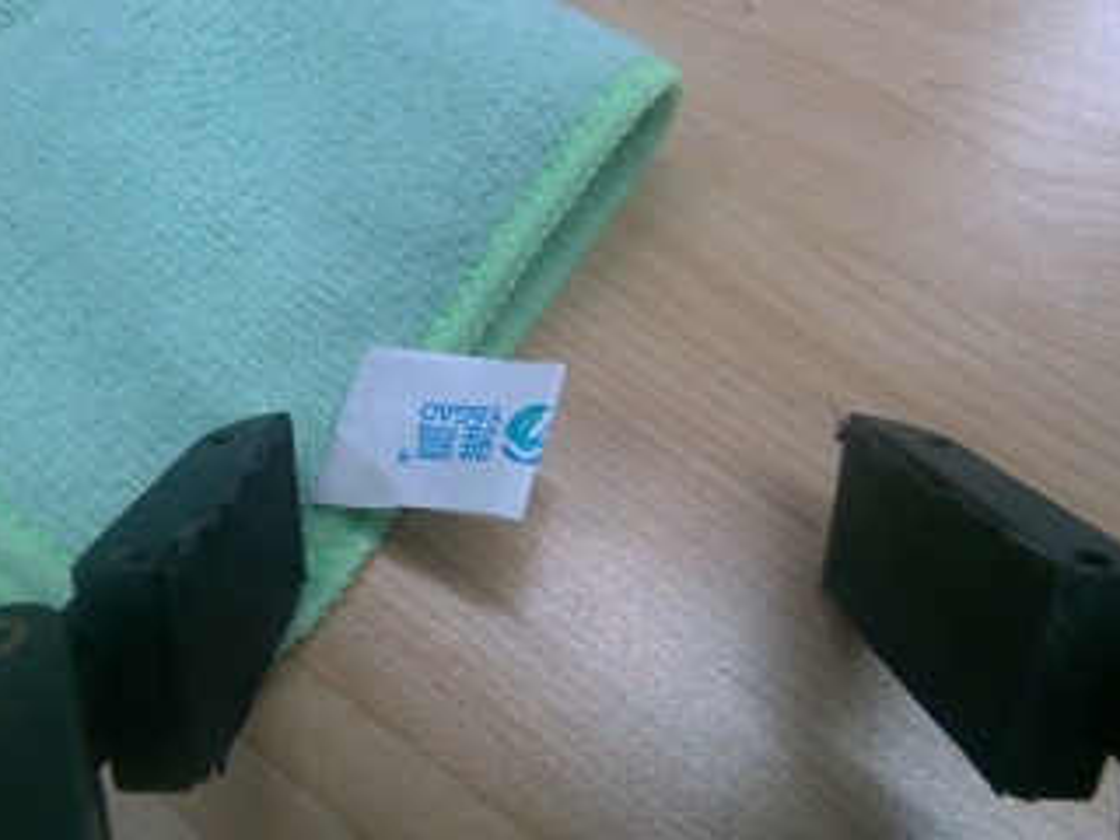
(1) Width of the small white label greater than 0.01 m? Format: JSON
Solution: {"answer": true}
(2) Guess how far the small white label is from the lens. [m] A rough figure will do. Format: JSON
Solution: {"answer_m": 0.09}
